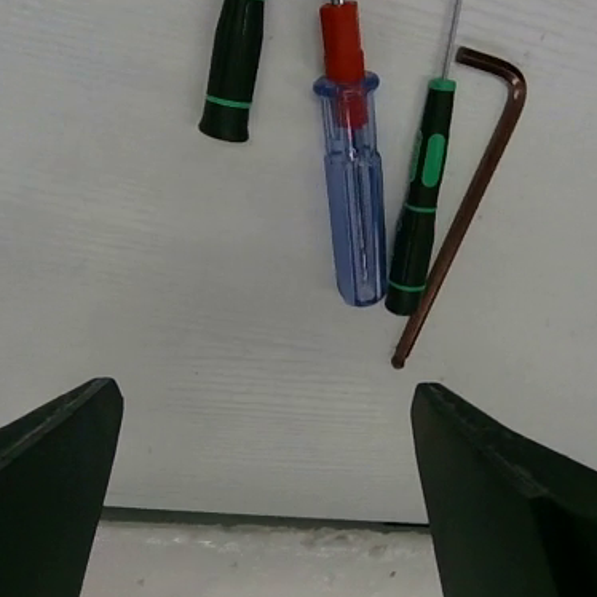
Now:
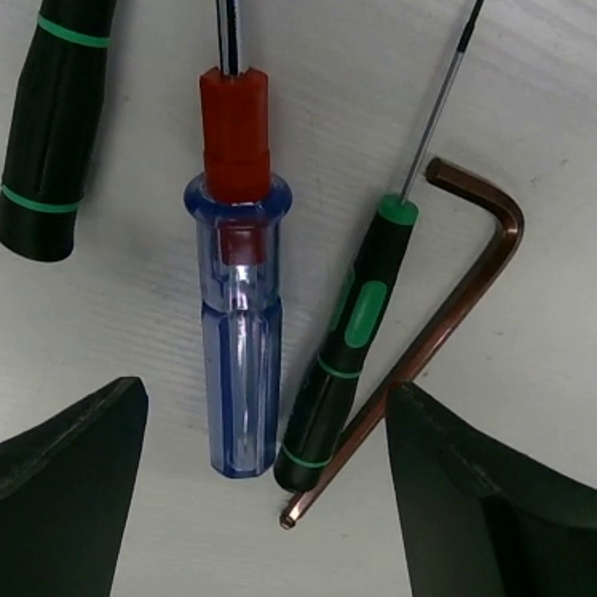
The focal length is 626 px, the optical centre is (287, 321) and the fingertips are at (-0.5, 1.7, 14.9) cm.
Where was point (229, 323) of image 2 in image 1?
[347, 171]
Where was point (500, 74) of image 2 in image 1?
out of view
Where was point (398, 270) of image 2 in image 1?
[449, 126]
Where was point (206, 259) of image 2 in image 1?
[330, 126]
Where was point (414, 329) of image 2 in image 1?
[468, 176]
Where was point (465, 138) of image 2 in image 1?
[477, 30]
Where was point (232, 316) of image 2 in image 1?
[349, 166]
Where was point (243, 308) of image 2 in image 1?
[356, 160]
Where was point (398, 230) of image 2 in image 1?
[444, 96]
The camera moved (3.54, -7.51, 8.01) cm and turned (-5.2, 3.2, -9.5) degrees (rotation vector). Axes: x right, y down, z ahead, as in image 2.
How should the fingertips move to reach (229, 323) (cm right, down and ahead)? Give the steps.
In image 1: (347, 171)
Lens distortion: small
Corrected for the turn = (347, 171) rotated by (5.2, -3.2, 9.5) degrees = (342, 120)
Disparity in y = 120 - 323 = -203 px
Pixels from centre = 120 - 321 = -201 px
Depth = (focal length × move down - pixels from centre × move ahead) / disparity = (626 × (-7.51) - (-201) × 8.01) / (-203) = (-4701.26 - (-1610.01)) / (-203) = -3091.25 / (-203) = 15.2 cm
Right of the camera = (x - centre x) × depth / focal length = (229 - 287) × 15.2 / 626 = -1.4 cm
Down from the camera = (y - centre y) × depth / focal length = (323 - 321) × 15.2 / 626 = 0.0 cm
Offset = (right, down, depth) - fingertips = (-1.4, 0.0, 15.2) - (-0.5, 1.7, 14.9) = (-0.9, -1.7, 0.3) cm
Between the fingers? maybe
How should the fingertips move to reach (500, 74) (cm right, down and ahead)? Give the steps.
In image 1: out of view, so can't triangulate
Depth by eye ≈ 13.9 cm
Right of the camera = (x - centre x) × depth / focal length = (500 - 287) × 13.9 / 626 = 4.7 cm
Down from the camera = (y - centre y) × depth / focal length = (74 - 321) × 13.9 / 626 = -5.5 cm
Offset = (right, down, depth) - fingertips = (4.7, -5.5, 13.9) - (-0.5, 1.7, 14.9) = (5.2, -7.2, -1.0) cm
Between the fingers? no
